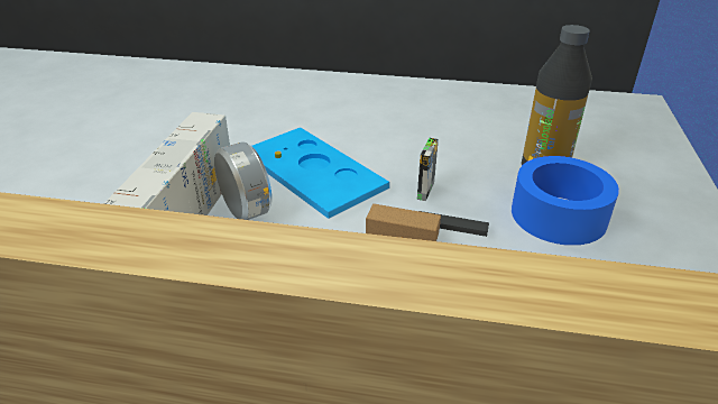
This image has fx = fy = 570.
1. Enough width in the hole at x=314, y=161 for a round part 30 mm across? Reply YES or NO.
YES
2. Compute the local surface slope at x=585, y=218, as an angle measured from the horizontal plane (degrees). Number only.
90
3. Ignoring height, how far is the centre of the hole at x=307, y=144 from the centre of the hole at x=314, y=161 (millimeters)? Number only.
46
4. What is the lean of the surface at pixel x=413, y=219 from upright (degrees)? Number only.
90
